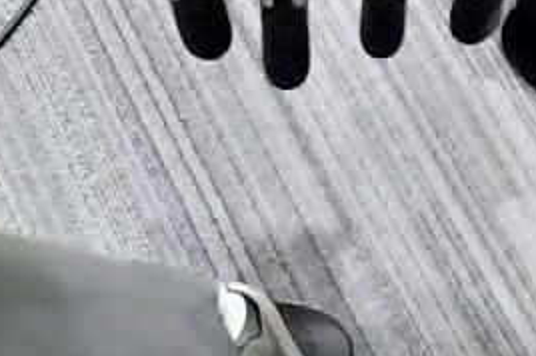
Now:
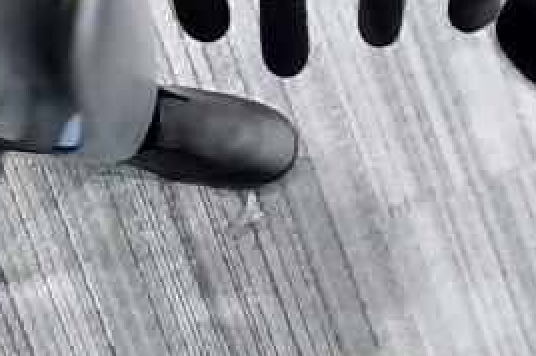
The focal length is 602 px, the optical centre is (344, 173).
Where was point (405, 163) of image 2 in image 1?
[468, 331]
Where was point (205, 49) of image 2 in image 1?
[241, 244]
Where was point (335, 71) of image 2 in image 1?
[378, 243]
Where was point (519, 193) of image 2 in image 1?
out of view
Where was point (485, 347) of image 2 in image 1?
out of view
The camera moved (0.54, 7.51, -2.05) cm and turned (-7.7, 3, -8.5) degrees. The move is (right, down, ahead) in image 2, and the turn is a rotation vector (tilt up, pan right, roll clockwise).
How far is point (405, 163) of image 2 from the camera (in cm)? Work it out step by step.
Match in image 1: (468, 331)
Lens distortion: small
Without the rotation = (468, 331) rotated by (7.7, -3, 8.5) degrees = (415, 260)
Shift in y = 260 - 163 = 97 px
Pixels from centre = 260 - 173 = 87 px
Depth = (focal length * move down - pixels from centre * move ahead) / shift = (602 * 7.51 - 87 * (-2.05)) / 97 = (4521.02 - (-178.35)) / 97 = 4699.37 / 97 = 48.4 cm
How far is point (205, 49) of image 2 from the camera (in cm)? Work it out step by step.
Match in image 1: (241, 244)
Lens distortion: small
Without the rotation = (241, 244) rotated by (7.7, -3, 8.5) degrees = (205, 145)
Shift in y = 145 - 49 = 96 px
Pixels from centre = 145 - 173 = -28 px
Depth = (focal length * move down - pixels from centre * move ahead) / shift = (602 * 7.51 - (-28) * (-2.05)) / 96 = (4521.02 - 57.4) / 96 = 4463.62 / 96 = 46.5 cm
